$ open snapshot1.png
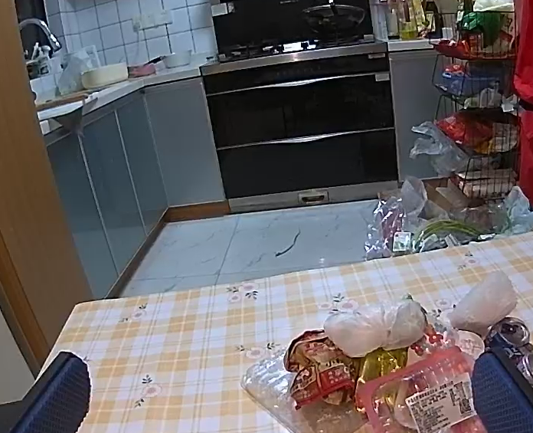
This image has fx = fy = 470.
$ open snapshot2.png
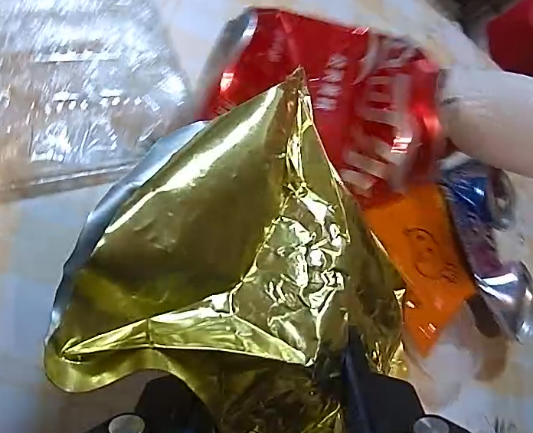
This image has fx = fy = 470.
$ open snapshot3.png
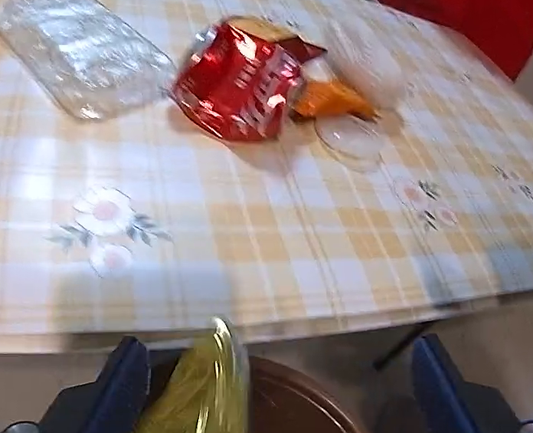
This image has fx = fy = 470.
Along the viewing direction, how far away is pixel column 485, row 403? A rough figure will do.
approx. 0.1 m
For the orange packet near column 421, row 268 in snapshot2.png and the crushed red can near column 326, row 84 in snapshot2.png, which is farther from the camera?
the orange packet
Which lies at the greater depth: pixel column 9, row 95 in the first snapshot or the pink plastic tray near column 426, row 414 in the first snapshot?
pixel column 9, row 95 in the first snapshot
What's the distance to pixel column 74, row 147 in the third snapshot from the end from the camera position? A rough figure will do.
approx. 1.6 m
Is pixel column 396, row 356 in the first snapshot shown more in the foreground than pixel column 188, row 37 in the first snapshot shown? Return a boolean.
true
